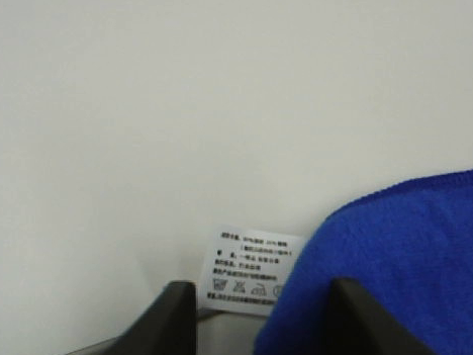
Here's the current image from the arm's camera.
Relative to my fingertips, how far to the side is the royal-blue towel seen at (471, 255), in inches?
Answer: I'd say 2.8 inches to the right.
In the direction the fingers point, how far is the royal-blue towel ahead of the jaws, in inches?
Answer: Still 1.8 inches.
